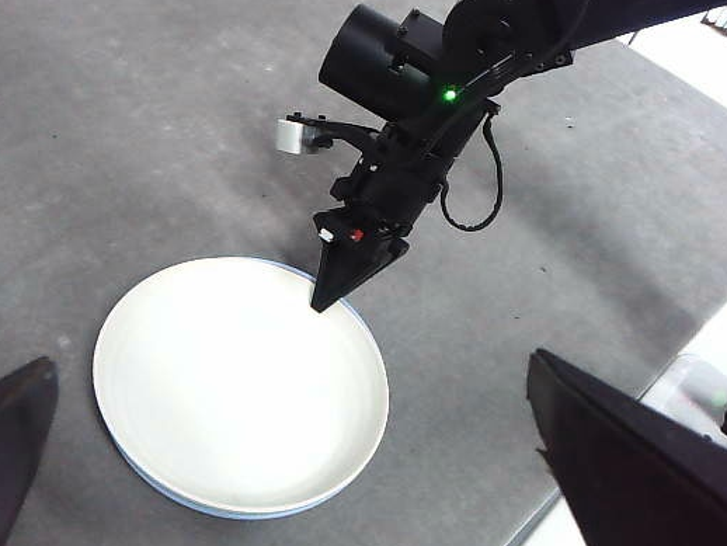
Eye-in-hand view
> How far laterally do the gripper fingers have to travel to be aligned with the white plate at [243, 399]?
38 mm left
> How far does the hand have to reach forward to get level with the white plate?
276 mm
